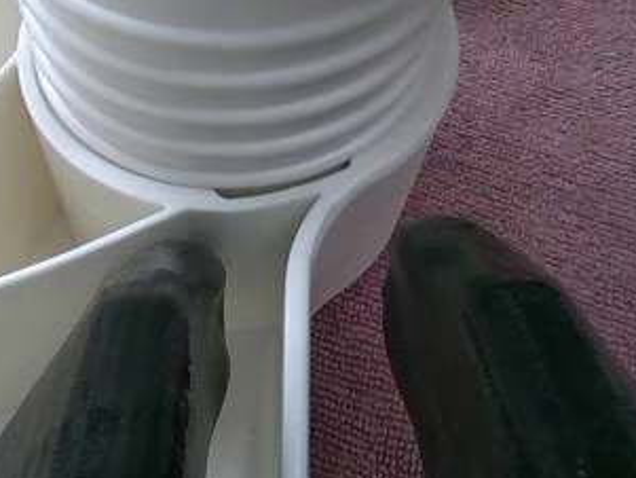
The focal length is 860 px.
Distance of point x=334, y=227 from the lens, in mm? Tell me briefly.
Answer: About 101 mm.
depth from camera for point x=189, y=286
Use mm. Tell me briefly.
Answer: About 86 mm from the camera.
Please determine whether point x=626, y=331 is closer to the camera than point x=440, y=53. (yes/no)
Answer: no
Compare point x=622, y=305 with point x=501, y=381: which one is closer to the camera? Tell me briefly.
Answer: It's point x=501, y=381.
